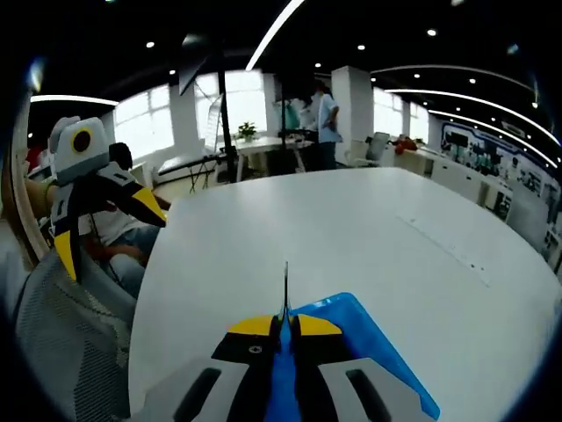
Input: Which of these is closer to the viewer: the point at (183, 265) or the point at (334, 318)? Answer in a sentence.
Output: The nearer one is the point at (334, 318).
Input: How far away does the point near (359, 338) sit from the point where this was shot? [m] Answer in a sentence.
Output: The camera is 0.145 meters from the point near (359, 338).
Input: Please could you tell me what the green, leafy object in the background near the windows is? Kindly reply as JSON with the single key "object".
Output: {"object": "potted plant"}
Input: Which object has the greater depth, the point at (390, 264) or the point at (190, 143)? Answer in a sentence.
Output: The point at (190, 143) sits farther back.
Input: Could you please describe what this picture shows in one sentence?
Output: A fisheye view from a gripper with black and yellow fingers looks across a large white table in a bright office or lab, with a blue object below the fingers, another gripper at the left, and people in the background.
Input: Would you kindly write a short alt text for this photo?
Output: Wide-angle gripper view over a white table in a busy indoor workspace.
